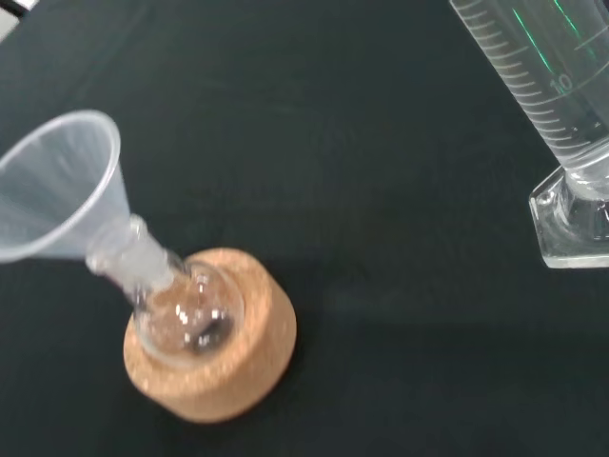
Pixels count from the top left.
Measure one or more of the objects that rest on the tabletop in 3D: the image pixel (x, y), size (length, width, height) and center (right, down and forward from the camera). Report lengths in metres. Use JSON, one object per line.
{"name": "cork ring stand", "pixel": [249, 367], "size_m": [0.077, 0.064, 0.033], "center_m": [-0.042, 0.054, 0.280]}

